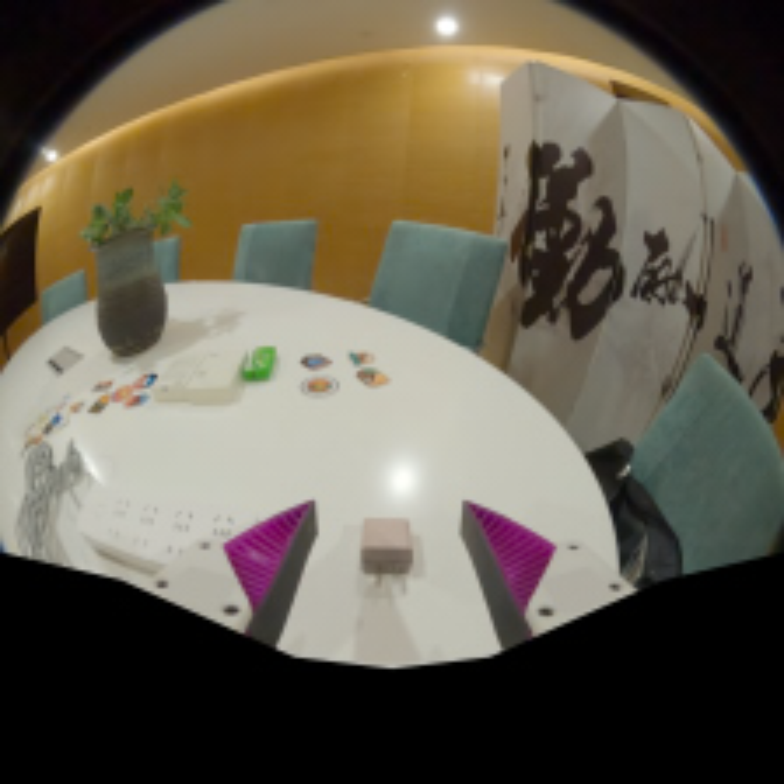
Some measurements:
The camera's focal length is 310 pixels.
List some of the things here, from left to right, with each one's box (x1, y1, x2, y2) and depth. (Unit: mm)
teal chair: [154, 234, 182, 284], 1161 mm
white power strip: [154, 350, 245, 406], 397 mm
teal chair: [234, 220, 318, 290], 1282 mm
round sticker: [301, 374, 340, 396], 452 mm
teal chair: [368, 220, 508, 350], 996 mm

